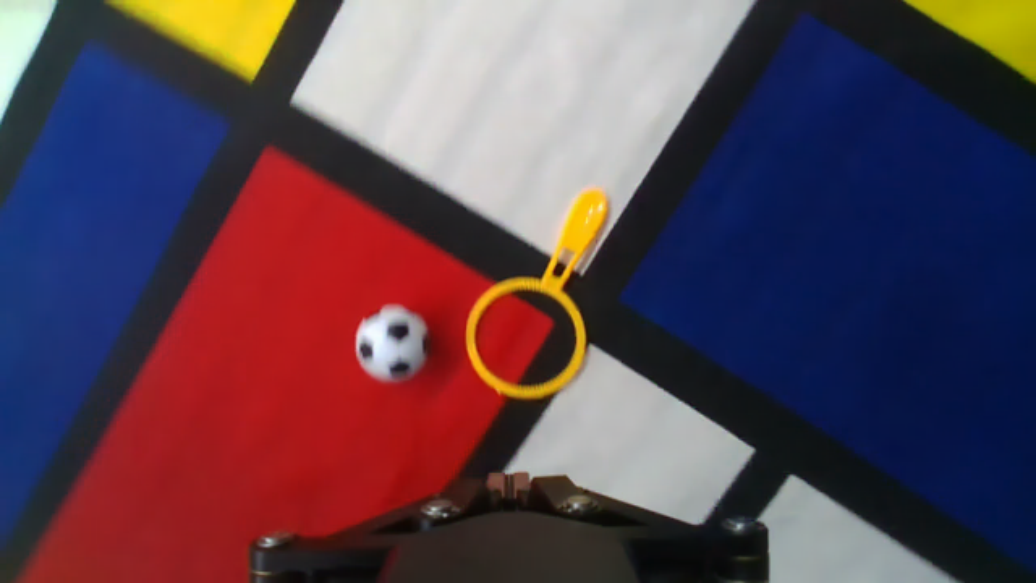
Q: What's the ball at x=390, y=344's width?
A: 33 mm
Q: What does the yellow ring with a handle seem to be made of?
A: Plastic
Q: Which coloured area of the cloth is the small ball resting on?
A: The ball is resting on the red area.
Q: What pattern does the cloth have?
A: It has blocks of red, blue, yellow and white separated by thick black bands.
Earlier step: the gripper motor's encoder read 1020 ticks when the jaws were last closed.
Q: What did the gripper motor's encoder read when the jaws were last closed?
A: 1020 ticks
